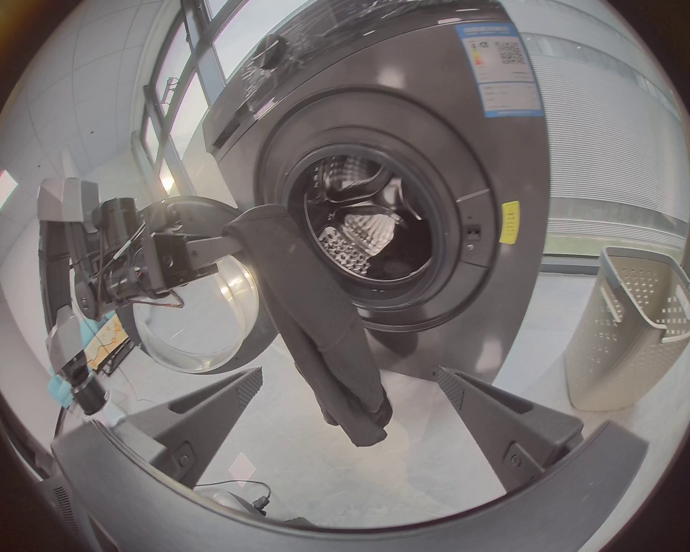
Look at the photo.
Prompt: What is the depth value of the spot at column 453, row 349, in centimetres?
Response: 34.8 centimetres

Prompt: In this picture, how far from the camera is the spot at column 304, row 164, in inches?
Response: 10.4 inches

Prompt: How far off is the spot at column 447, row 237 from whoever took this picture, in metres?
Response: 0.233 metres

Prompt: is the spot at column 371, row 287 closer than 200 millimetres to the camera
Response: Nope

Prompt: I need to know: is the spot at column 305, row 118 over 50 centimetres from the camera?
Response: Nope

